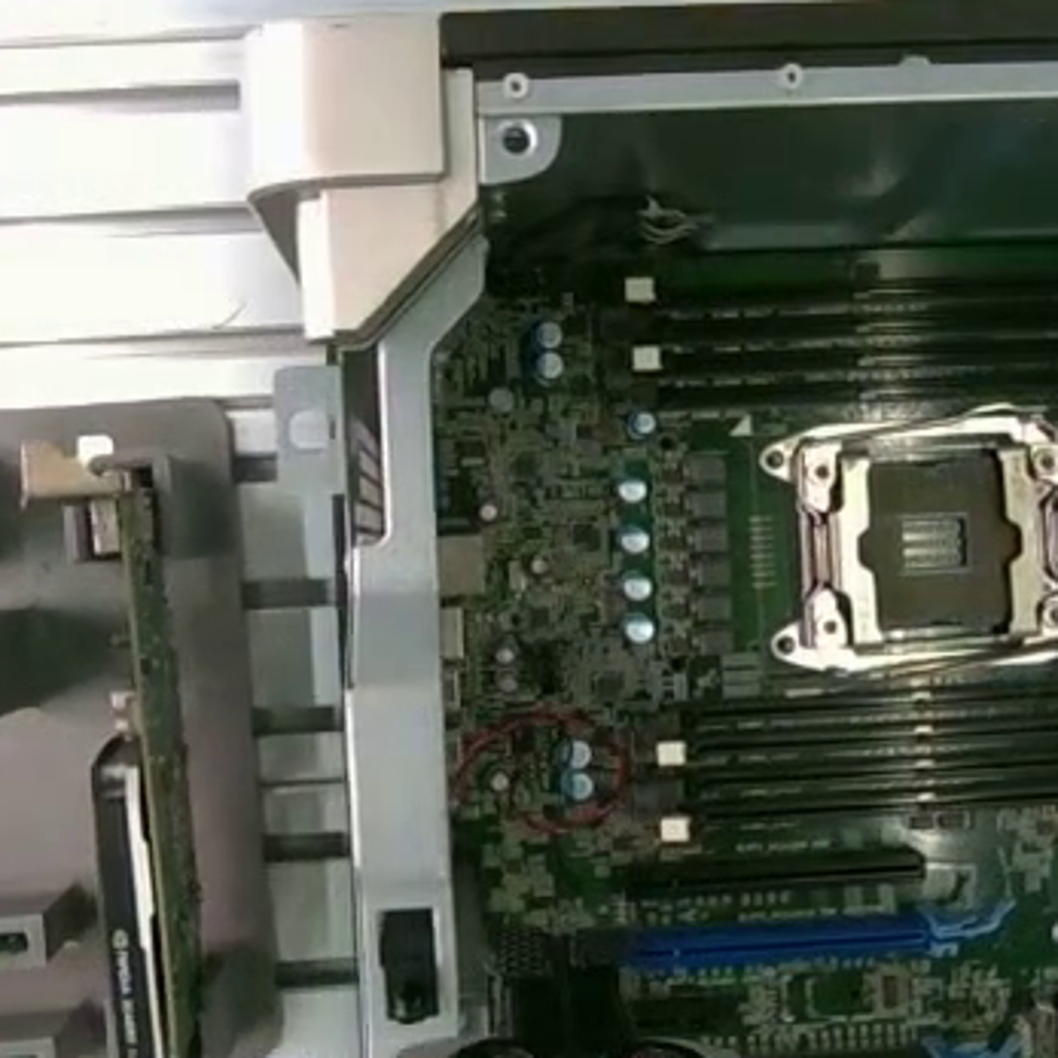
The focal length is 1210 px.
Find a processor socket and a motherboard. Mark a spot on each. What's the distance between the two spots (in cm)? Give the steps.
Processor socket: at (934, 519), depth ≈ 36.1 cm
Motherboard: at (852, 565), depth ≈ 35.6 cm
Gap across the image ≈ 3.0 cm
Depth gap = 36.1 − 35.6 = 0.5 cm
Straight-line distance = √(gap across the image² + depth gap²) = √(3.0² + 0.5²) = 3.0 cm
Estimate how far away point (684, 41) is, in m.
0.214
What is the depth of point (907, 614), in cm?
36.0
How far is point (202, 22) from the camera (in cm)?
38.3
